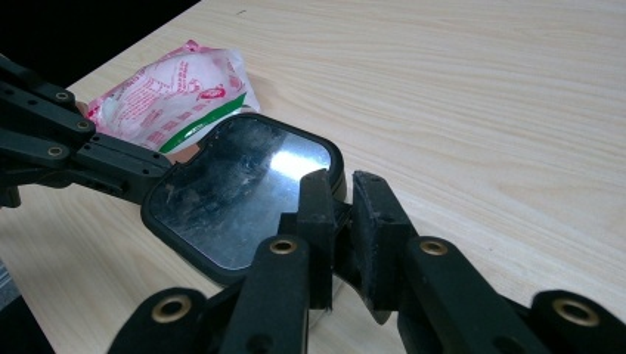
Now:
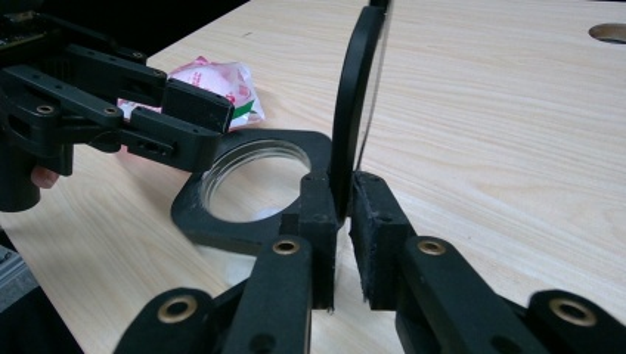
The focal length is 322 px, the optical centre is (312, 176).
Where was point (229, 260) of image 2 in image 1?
hidden
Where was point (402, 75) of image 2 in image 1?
[412, 56]
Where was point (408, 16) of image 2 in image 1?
out of view
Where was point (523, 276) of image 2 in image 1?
hidden
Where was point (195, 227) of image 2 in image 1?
moved
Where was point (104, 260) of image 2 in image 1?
[90, 273]
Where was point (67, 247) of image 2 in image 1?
[51, 257]
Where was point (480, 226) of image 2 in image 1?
[503, 235]
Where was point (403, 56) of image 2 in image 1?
[413, 34]
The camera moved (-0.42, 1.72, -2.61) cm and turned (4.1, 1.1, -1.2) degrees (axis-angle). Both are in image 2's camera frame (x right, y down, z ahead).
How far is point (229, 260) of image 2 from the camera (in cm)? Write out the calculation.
In image 1: hidden, so can't triangulate
Estimated depth ≈ 22.6 cm
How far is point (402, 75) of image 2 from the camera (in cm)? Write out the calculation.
In image 1: (412, 56)
Lens distortion: small
With the camera's turn undone = (412, 56) rotated by (-4.1, -1.1, 1.2) degrees = (405, 84)
Parallax in y = 84 - 75 = 9 px, too small to triangulate
Estimated depth ≈ 34.8 cm
